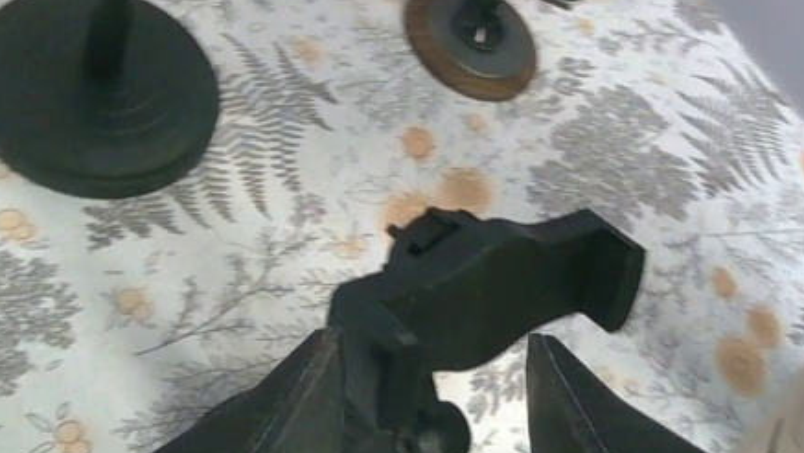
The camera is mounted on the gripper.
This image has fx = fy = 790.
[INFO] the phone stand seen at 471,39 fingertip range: 14.7 in
